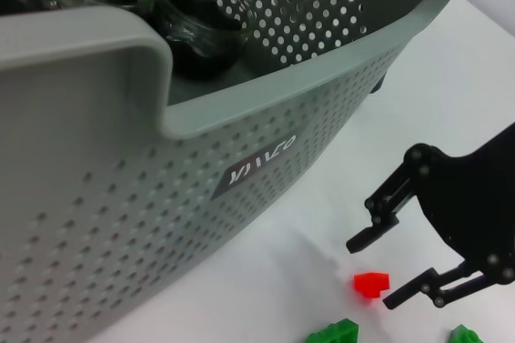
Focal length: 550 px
The straight-line distance between the storage bin at x=101, y=192 and the small red block at x=370, y=282 is 23cm.
The physical length of the small red block comes to roughly 2cm.
The small red block appears at a camera distance of 34cm.
